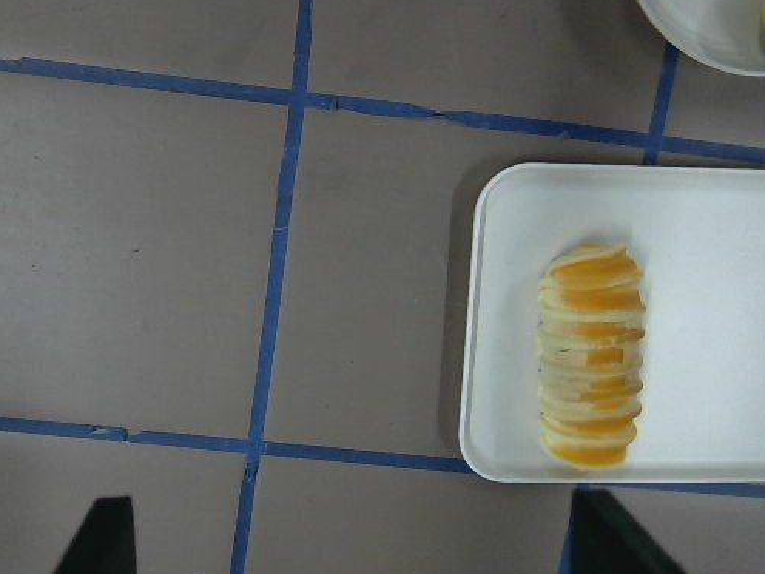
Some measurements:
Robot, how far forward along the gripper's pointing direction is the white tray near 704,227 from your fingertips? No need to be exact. Counting only the direction the gripper points, the white tray near 704,227 is ahead of the jaw tips by 33 centimetres.
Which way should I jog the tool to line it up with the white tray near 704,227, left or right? To reach the white tray near 704,227, the hand has to go right.
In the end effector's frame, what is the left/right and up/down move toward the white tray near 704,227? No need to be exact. In gripper coordinates, pointing the fingers straight at the white tray near 704,227 calls for a shift of 27 centimetres right and 4 centimetres up.
